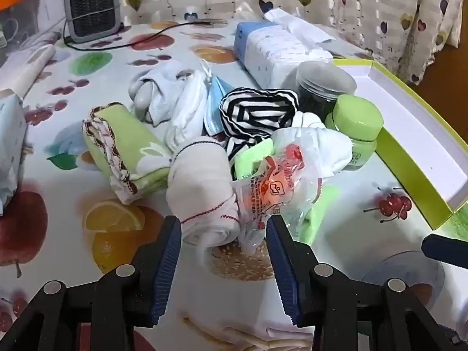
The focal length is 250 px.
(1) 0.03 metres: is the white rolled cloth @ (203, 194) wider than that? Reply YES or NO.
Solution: YES.
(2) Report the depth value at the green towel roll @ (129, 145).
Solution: 19.9 centimetres.
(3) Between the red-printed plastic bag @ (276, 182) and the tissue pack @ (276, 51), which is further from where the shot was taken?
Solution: The tissue pack.
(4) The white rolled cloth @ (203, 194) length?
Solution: 7.8 centimetres.
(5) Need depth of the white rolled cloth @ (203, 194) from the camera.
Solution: 15.7 centimetres.
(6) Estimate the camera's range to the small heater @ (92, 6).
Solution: 40.0 centimetres.
